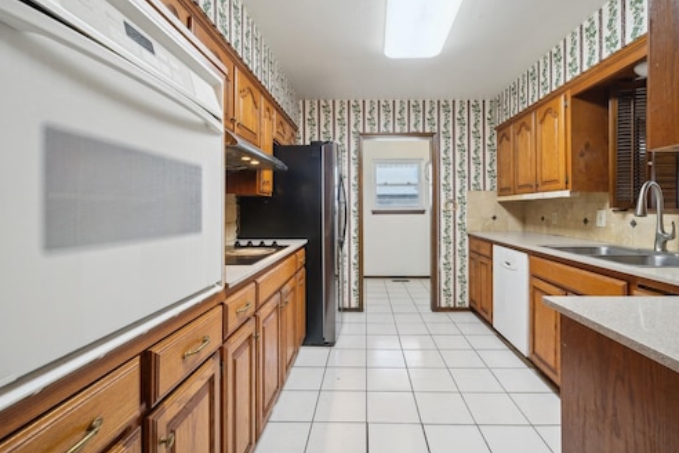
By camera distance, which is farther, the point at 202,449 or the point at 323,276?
the point at 323,276

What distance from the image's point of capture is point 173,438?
0.92 metres

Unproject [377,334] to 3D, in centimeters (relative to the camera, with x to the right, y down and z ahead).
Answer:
(35, 95, 328)

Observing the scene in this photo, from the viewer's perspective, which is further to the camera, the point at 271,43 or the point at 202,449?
the point at 271,43

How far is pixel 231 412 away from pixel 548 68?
3.09 m

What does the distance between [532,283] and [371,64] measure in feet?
6.83

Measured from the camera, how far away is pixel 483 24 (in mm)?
2258

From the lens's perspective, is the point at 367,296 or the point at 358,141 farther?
the point at 367,296

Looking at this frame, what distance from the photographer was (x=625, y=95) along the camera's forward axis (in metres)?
2.32

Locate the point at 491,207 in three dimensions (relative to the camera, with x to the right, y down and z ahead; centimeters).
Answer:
(171, -22, 396)

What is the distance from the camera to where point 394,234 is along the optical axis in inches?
229

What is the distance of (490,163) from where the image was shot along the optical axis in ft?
12.9

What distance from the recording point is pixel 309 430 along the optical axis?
6.18 feet

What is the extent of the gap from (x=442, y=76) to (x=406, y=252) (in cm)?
316

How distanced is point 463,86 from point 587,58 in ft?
4.40

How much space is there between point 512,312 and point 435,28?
2104 millimetres

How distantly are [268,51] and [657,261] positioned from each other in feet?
9.38

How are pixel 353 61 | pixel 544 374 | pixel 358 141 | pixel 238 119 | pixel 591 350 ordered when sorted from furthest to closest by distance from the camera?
1. pixel 358 141
2. pixel 353 61
3. pixel 544 374
4. pixel 238 119
5. pixel 591 350

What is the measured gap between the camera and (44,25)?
0.49 metres

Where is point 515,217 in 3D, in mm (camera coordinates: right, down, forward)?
(1973, -108, 3951)

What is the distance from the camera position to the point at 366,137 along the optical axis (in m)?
4.03

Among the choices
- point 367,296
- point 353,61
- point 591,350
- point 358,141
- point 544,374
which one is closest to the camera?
point 591,350

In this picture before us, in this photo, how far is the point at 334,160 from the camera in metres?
3.02
